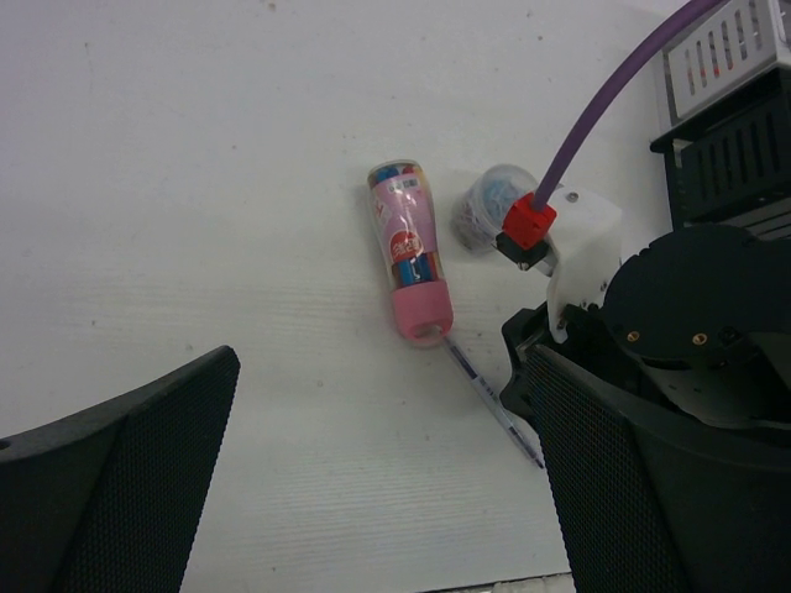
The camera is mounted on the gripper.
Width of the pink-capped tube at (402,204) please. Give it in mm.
I'd put it at 39 millimetres.
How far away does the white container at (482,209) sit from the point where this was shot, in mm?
360 millimetres or so.
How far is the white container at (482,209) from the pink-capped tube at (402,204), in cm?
Straight line: 6.1 centimetres.
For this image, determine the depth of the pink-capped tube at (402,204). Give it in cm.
It's about 35.0 centimetres away.
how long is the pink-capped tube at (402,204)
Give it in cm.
Roughly 13.9 centimetres at its longest.
